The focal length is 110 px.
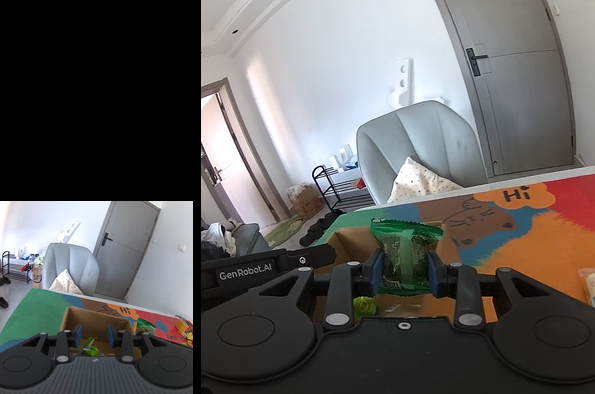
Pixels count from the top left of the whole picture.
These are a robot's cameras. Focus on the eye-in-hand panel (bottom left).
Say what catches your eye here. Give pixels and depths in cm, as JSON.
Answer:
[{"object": "cardboard box", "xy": [96, 319], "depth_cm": 25.8}, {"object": "patterned cushion", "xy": [66, 285], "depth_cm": 76.5}]

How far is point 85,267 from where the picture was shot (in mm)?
875

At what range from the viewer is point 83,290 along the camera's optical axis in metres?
0.926

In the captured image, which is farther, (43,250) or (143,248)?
(143,248)

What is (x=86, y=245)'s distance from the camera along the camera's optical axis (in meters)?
1.654

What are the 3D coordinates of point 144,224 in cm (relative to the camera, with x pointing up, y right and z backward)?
(127.1, 84.1, -149.1)

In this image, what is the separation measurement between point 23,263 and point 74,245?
4.721 feet

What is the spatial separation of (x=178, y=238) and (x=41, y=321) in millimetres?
1630

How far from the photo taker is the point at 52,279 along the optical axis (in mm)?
687

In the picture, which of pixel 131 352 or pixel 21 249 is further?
pixel 21 249

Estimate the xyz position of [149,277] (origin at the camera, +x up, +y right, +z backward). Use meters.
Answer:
(0.311, 0.813, -1.550)

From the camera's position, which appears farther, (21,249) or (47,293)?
(21,249)

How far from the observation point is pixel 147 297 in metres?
1.505

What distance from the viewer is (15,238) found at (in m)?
1.385

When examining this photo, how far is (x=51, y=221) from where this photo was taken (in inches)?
53.53

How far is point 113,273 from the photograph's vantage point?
1.958 m

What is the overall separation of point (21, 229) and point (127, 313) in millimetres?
2103

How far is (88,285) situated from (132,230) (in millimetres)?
1385
